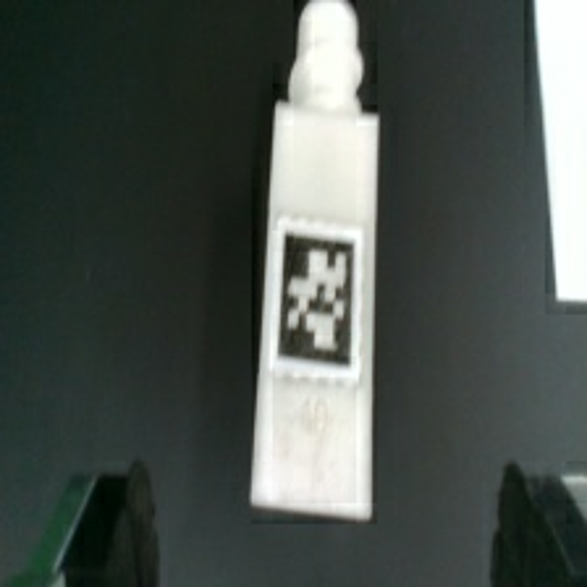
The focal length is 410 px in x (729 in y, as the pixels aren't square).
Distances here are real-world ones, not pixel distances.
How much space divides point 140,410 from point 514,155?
14.5cm

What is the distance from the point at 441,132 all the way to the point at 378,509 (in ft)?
0.270

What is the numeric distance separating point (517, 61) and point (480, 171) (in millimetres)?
32

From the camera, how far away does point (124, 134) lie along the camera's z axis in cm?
15.6

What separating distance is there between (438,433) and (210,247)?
0.286 ft

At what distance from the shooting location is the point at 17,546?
133mm

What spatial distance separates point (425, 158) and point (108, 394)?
0.123 metres

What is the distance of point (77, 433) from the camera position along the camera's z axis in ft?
0.456

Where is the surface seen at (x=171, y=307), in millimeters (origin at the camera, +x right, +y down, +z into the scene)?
(-44, 4, 146)

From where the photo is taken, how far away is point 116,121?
15.7cm

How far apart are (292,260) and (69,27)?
114 mm

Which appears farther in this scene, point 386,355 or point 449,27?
point 449,27

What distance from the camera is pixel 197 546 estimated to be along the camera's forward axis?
13.3 centimetres

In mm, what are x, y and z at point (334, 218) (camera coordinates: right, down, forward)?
(10, -11, 118)

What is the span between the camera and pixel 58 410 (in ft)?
0.459

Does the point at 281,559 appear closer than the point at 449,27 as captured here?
Yes

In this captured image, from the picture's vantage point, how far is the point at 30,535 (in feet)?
0.438

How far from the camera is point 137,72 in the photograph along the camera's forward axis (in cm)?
16.1

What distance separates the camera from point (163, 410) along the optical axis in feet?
0.460

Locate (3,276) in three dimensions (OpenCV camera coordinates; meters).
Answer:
(-0.104, -0.002, 0.147)

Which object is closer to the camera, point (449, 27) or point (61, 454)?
point (61, 454)
